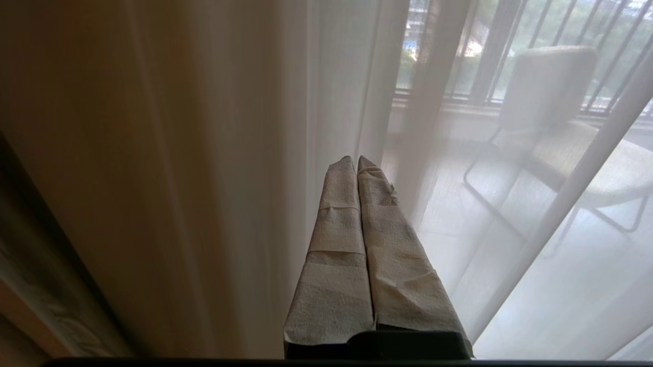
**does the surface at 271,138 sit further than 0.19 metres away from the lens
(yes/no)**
Yes.

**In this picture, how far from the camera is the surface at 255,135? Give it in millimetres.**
477

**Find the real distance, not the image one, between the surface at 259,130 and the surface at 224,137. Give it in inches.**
2

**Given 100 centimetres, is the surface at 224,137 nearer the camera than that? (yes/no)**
Yes.

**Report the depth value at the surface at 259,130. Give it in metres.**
0.47

